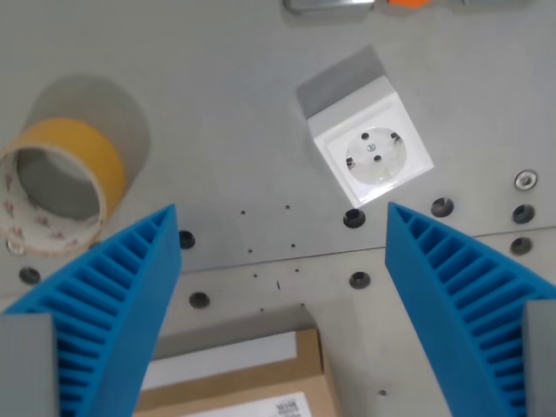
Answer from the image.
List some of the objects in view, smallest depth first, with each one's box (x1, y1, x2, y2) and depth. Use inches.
white power socket: [308, 76, 434, 208], 14.2 in
yellow tape roll: [0, 118, 126, 255], 15.3 in
metal object: [514, 169, 538, 190], 16.3 in
brown cardboard box: [134, 329, 342, 417], 16.5 in
metal object: [431, 197, 454, 217], 16.7 in
metal object: [512, 204, 535, 224], 16.9 in
metal object: [343, 208, 366, 228], 17.0 in
metal object: [6, 239, 25, 255], 17.1 in
metal object: [510, 237, 533, 256], 17.4 in
metal object: [18, 267, 41, 286], 17.6 in
metal object: [349, 272, 371, 289], 17.8 in
metal object: [189, 292, 210, 309], 18.1 in

